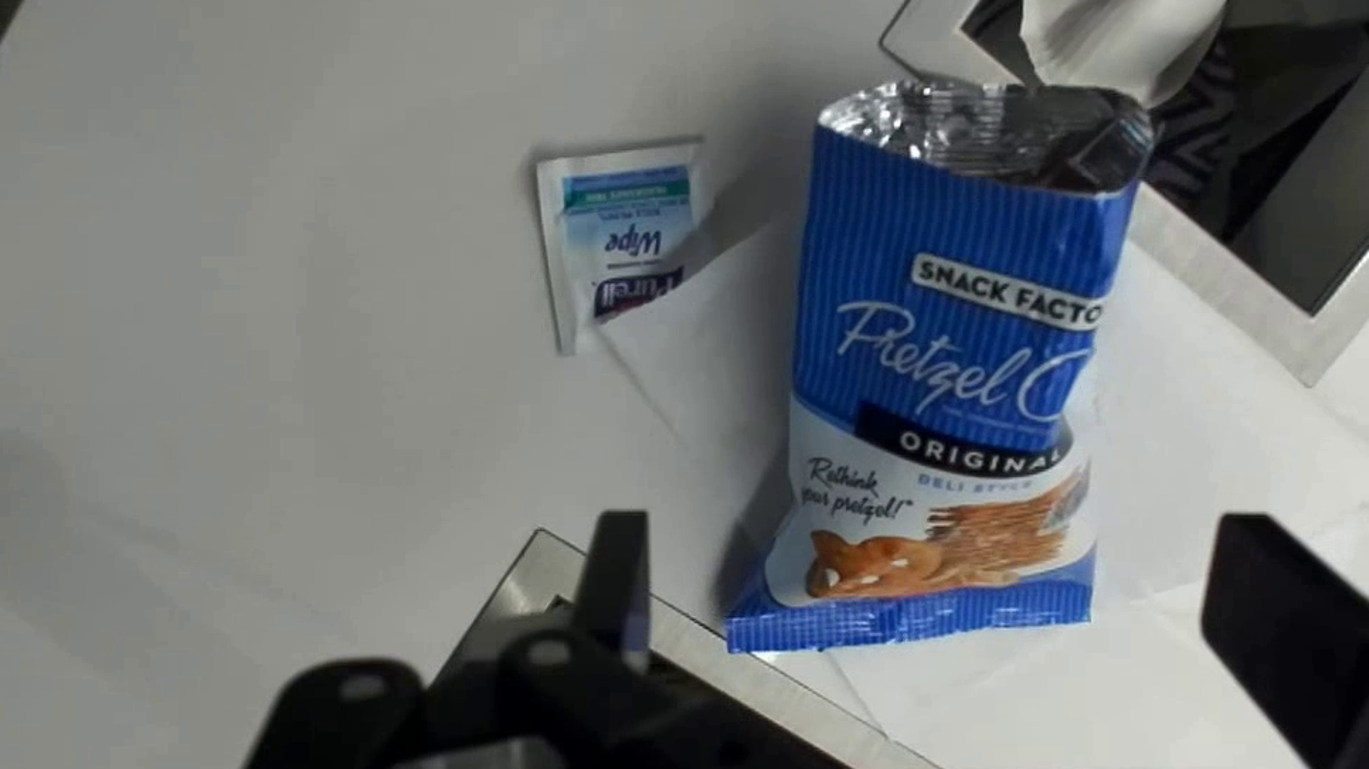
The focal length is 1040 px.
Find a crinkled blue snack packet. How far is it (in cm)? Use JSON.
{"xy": [940, 506], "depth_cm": 27.2}
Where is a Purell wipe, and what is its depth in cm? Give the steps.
Pixel: (625, 201)
Endpoints: (547, 259), (684, 241)
Size in the image = sqrt((684 - 547)^2 + (259 - 241)^2) = 138 px
Physical size ≈ 4.2 cm
Depth = focal length * physical size / size in the image = 1040 * 4.2 / 138 = 31.7 cm
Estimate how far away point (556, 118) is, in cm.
30.9
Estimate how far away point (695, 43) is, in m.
0.308
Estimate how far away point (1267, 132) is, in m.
0.546
